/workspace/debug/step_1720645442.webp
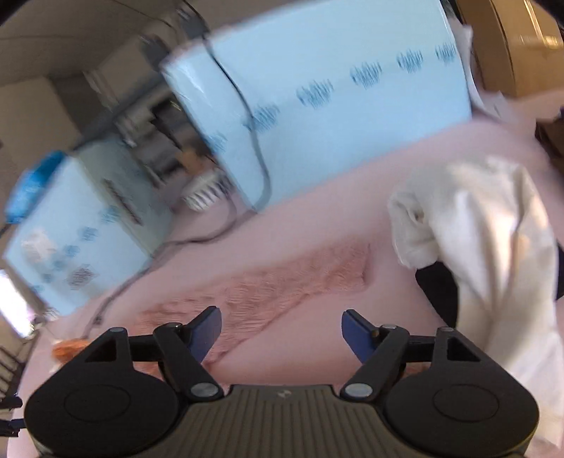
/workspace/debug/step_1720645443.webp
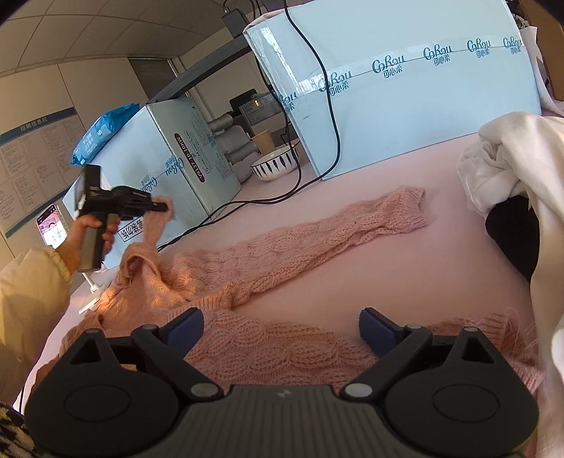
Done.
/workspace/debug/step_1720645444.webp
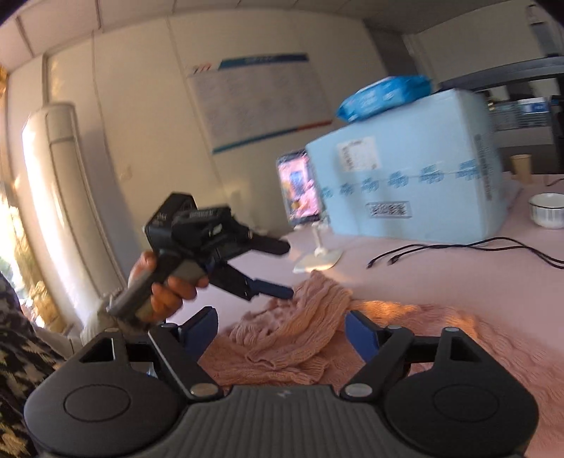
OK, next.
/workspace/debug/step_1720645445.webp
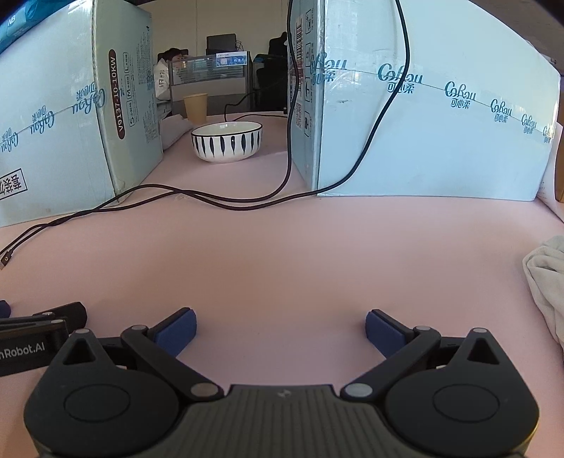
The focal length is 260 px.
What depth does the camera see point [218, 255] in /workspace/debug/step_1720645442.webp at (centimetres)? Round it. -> Roughly 39 centimeters.
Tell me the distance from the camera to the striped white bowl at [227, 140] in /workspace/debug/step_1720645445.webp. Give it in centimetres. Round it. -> Roughly 34 centimeters.
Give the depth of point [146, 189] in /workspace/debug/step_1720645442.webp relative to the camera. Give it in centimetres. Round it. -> Roughly 54 centimeters.
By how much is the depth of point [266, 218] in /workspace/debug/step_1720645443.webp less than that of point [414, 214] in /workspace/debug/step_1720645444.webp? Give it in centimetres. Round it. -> 10 centimeters.
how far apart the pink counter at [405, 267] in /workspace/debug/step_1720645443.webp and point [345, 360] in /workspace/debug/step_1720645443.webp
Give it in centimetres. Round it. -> Roughly 8 centimeters.
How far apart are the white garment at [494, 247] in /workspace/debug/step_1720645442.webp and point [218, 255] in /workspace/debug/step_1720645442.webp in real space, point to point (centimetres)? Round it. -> Roughly 35 centimeters.
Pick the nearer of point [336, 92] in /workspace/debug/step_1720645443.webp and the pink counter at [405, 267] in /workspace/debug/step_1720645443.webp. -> The pink counter at [405, 267] in /workspace/debug/step_1720645443.webp.
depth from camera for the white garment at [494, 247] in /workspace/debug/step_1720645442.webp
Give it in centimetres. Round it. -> Roughly 12 centimeters.
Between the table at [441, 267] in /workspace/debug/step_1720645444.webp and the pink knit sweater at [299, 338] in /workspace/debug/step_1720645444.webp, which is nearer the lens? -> The pink knit sweater.
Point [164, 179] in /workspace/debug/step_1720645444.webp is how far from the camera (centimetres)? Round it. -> Roughly 163 centimeters.
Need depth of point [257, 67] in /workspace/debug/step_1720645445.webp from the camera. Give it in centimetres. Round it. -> Roughly 268 centimeters.
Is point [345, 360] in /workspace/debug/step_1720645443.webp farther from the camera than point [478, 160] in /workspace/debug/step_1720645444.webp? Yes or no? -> No.
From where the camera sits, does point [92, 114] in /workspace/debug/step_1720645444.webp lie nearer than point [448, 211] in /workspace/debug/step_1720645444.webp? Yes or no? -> No.
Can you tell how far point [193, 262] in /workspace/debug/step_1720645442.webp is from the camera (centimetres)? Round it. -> Roughly 41 centimeters.
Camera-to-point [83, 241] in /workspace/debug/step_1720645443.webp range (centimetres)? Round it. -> Roughly 33 centimeters.
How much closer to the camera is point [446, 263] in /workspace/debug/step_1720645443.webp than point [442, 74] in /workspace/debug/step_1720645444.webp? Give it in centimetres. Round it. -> 250 centimeters.
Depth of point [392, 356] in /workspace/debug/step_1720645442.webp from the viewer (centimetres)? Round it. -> Roughly 7 centimeters.
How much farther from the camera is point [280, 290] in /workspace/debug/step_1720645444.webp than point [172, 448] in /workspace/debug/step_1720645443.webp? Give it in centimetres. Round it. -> 29 centimeters.
